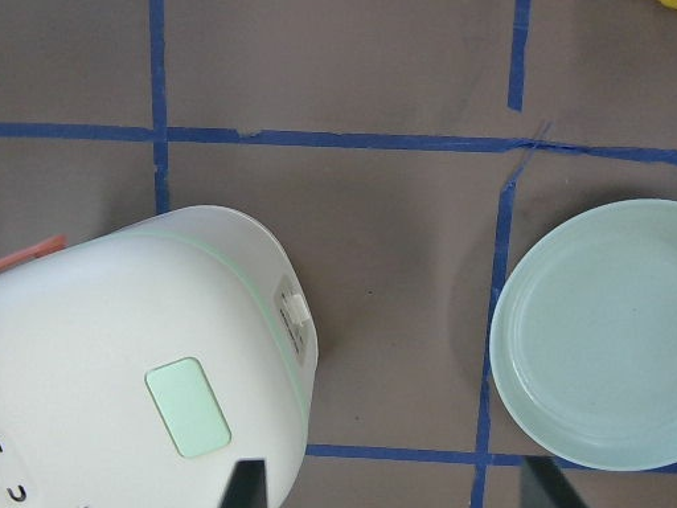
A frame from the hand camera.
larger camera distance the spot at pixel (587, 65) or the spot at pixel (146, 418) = the spot at pixel (587, 65)
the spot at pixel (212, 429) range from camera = 27.5cm
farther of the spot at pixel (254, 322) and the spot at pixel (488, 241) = the spot at pixel (488, 241)
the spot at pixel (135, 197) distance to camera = 44.3cm
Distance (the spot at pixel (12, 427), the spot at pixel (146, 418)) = 6.2cm
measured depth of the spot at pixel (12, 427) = 27.9cm
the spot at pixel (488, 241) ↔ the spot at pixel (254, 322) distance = 21.4cm
